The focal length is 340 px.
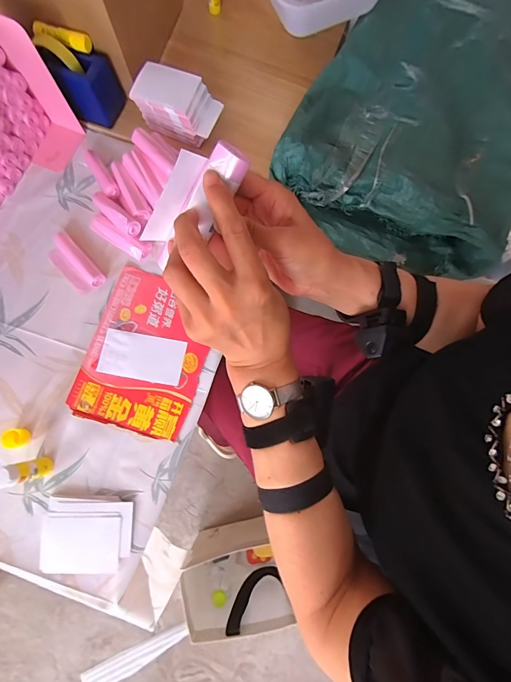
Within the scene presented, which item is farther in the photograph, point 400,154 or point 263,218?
point 400,154

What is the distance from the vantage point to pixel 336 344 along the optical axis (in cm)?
56.7

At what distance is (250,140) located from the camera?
733mm

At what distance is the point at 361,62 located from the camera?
2.220ft

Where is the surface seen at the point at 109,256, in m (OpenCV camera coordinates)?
(-0.276, -0.159, 0.643)

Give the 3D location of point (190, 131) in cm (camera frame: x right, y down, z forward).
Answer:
(-12.5, -40.5, 65.9)

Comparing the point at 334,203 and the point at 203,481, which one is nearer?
the point at 334,203

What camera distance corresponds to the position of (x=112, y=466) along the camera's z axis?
56.3 centimetres

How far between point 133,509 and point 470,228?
2.469 feet

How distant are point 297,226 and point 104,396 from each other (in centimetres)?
45.9

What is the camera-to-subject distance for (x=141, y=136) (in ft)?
2.056

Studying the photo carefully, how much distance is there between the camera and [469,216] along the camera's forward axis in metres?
0.617

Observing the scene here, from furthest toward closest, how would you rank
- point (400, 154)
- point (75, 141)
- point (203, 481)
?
point (203, 481), point (75, 141), point (400, 154)

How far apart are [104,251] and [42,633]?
1094mm

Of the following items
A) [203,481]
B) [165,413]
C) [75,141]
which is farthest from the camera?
[203,481]

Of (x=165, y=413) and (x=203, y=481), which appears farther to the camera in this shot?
(x=203, y=481)

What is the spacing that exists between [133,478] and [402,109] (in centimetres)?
83.2

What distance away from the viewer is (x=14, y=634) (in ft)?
3.179

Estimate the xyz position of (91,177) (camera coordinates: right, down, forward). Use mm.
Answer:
(-327, -326, 681)

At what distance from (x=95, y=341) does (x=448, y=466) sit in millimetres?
568

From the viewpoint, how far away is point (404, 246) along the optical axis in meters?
0.705

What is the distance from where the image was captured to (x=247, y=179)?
291 mm

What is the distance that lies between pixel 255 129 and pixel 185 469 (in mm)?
932
